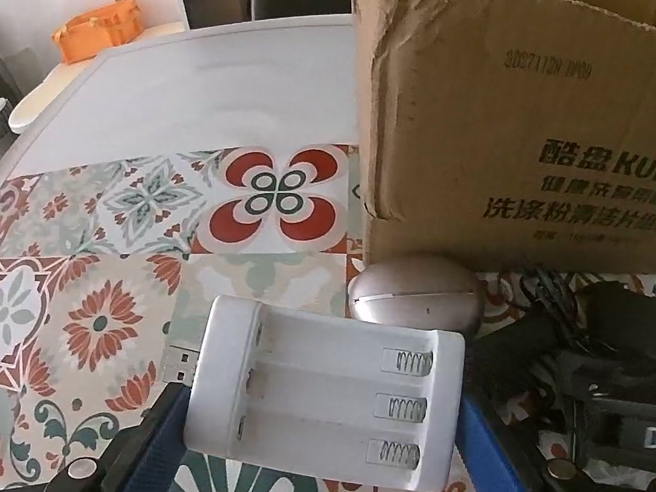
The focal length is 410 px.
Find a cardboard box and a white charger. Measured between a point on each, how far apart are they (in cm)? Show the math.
Cardboard box: pixel (547, 107), depth ≈ 11.6 cm
White charger: pixel (349, 400), depth ≈ 10.8 cm
Gap across the image ≈ 11.7 cm
Depth gap = 11.6 - 10.8 = 0.8 cm
Straight-line distance = sqrt(gap across the image^2 + depth gap^2) = sqrt(11.7^2 + 0.8^2) = 11.7 cm
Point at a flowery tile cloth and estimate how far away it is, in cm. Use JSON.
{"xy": [82, 288], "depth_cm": 22.1}
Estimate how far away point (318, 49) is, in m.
0.38
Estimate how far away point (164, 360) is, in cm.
19.2
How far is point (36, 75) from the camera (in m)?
1.31
